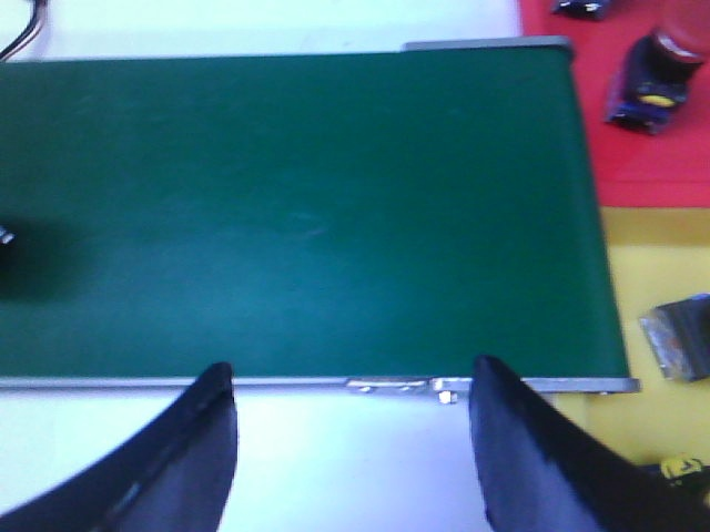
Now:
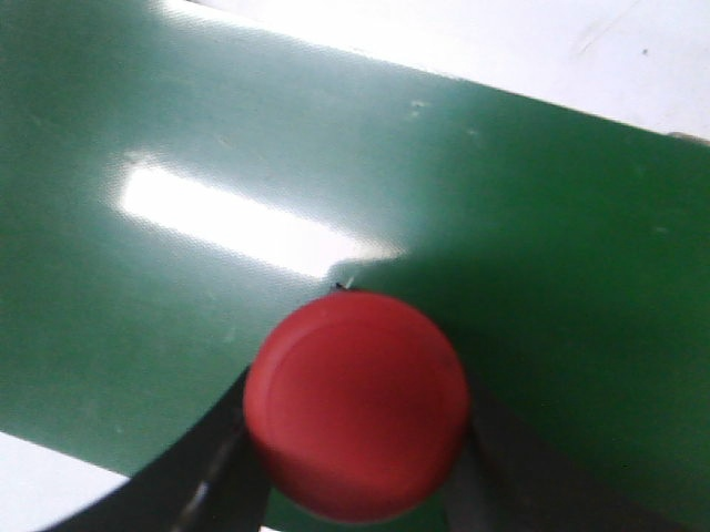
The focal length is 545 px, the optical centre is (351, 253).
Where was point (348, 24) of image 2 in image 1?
hidden
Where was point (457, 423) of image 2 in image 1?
on the gripper
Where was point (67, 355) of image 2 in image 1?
out of view
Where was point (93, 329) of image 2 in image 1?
out of view
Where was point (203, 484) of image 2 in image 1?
on the gripper
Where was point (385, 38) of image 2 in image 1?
hidden
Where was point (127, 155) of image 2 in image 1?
out of view
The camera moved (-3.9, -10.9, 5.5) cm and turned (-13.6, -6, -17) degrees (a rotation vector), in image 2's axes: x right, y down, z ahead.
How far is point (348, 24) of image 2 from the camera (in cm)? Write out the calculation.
In image 1: hidden, so can't triangulate
Depth ≈ 24.7 cm
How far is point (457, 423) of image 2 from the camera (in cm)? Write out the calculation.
In image 1: it moves with the camera, so can't triangulate
Depth ≈ 8.6 cm
